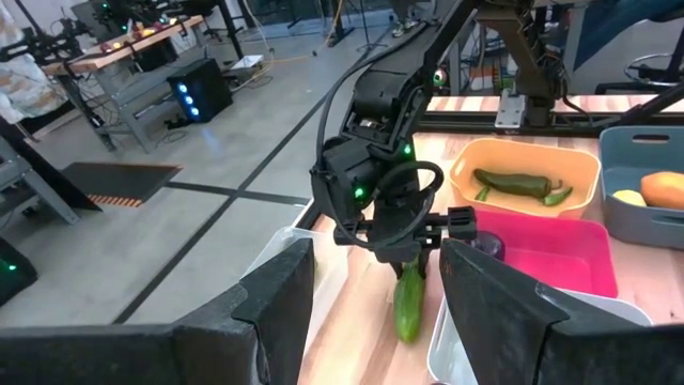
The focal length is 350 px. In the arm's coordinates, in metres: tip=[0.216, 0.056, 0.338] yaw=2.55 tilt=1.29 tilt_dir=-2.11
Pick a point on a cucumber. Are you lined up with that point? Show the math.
Cucumber: pixel (409, 290)
Going straight down, the gripper lands: below the picture
Offset right in the picture ≈ 0.019 m
Offset up in the picture ≈ 0.218 m
Picture right, in the arm's axes = (cos(yaw), sin(yaw)) = (cos(2.55), sin(2.55)) = (-0.830, 0.558)
Picture up, in the arm's axes = (-sin(yaw), cos(yaw)) = (-0.558, -0.830)
Move = offset right × picture right + offset up × picture up = 0.019 × (-0.830, 0.558) + 0.218 × (-0.558, -0.830) = (-0.137, -0.170) m
Target = tip + move = (0.216, 0.056) + (-0.137, -0.170) = (0.079, -0.114) m
Length of the move = √((-0.137)² + (-0.170)²) = 0.218 m
Lined up (within 0.02 m)? 0.218 ≥ 0.02, so no
